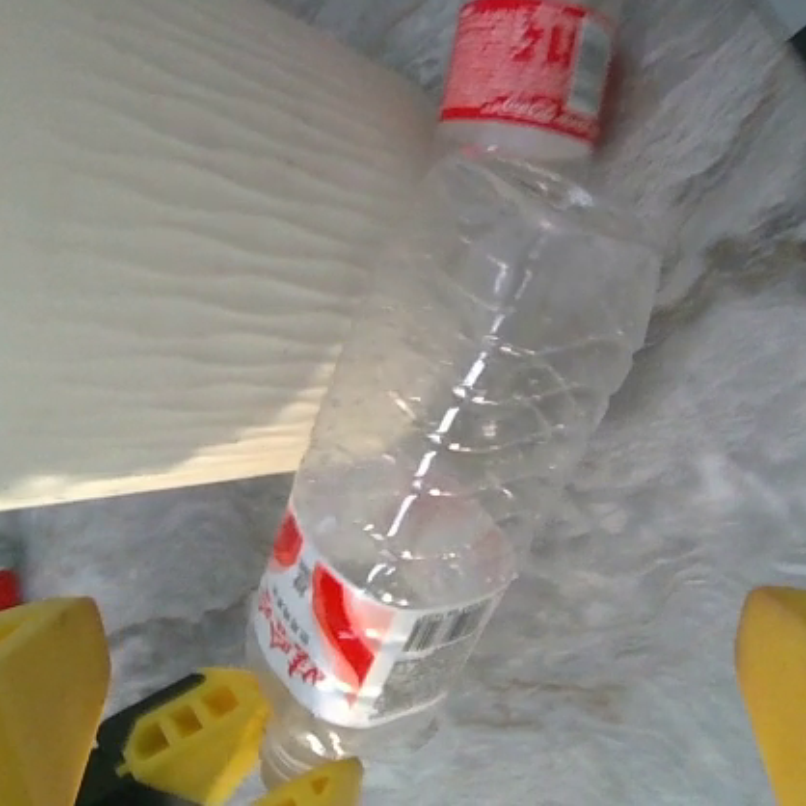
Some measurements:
offset from gripper axis to the bottle @ <531, 74>	4.1 centimetres to the right, 4.5 centimetres up
remaining stroke from the fingertips to the bottle @ <531, 74>	21.4 centimetres
